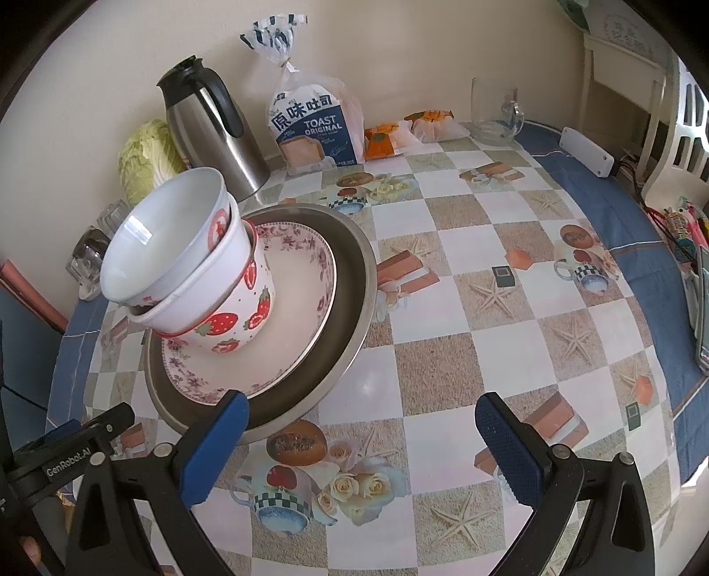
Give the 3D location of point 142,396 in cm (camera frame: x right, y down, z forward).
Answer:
(-27.1, 10.5, 24.7)

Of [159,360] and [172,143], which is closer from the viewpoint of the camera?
[159,360]

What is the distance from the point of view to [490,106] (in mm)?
328

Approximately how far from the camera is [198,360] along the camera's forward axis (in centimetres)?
21.3

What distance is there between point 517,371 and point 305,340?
0.171 metres

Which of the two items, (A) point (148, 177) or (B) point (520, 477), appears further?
(A) point (148, 177)

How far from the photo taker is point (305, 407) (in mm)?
147

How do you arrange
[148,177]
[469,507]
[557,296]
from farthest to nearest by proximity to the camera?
[148,177]
[557,296]
[469,507]

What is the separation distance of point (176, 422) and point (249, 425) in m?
0.070

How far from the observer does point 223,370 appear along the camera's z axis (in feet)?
0.667

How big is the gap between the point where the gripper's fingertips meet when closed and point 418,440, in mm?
91

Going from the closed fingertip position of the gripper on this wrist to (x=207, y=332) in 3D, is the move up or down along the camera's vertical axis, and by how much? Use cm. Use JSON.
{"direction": "up", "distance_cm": 2.3}

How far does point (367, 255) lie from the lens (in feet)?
0.652

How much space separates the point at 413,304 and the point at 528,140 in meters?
0.427

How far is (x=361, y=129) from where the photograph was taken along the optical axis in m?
0.352

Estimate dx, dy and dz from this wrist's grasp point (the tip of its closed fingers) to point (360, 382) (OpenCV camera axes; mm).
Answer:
(-1, 20, 86)

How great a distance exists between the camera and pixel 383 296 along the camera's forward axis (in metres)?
0.253

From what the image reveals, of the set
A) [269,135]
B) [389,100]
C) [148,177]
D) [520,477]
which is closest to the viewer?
[520,477]

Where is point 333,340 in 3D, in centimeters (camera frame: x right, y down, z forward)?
(-1.6, 1.8, 17.0)

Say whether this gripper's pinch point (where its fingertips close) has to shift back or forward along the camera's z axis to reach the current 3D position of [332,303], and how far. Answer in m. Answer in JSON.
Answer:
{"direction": "forward", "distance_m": 0.054}

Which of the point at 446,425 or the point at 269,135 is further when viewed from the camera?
the point at 269,135

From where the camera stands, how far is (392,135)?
13.95 inches

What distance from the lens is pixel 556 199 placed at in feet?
0.906

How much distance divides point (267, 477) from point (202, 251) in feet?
0.587

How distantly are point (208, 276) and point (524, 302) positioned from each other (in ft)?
0.832

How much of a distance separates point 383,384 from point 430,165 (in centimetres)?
32.1

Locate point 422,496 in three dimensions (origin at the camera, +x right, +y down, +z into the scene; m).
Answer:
(0.045, 0.133, 0.160)
